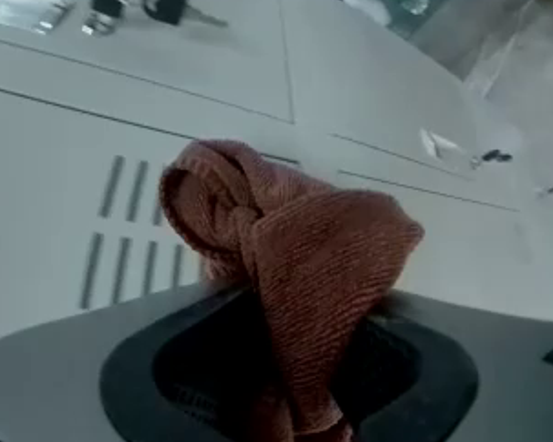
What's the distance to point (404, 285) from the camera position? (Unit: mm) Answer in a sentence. Looking through the camera, point (404, 285) is about 177mm away.
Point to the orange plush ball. I don't see an orange plush ball.
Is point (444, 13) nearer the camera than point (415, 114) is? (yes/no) No.
